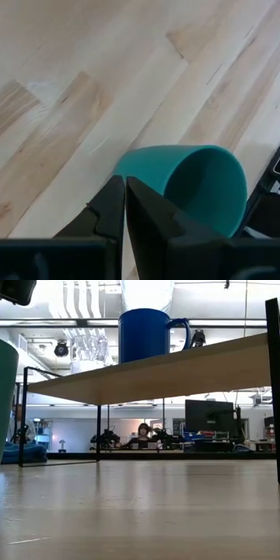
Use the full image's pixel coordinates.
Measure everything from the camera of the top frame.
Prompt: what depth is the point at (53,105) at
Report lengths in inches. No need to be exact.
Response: 9 inches.

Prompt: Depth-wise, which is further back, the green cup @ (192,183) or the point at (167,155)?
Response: The green cup @ (192,183), I'd say.

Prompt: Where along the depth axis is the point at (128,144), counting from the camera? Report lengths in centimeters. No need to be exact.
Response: Looks like 26 centimeters.

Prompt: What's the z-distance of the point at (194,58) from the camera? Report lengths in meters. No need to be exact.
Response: That's 0.30 meters.

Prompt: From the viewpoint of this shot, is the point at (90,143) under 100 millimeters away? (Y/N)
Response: N

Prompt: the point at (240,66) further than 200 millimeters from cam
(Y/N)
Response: Y

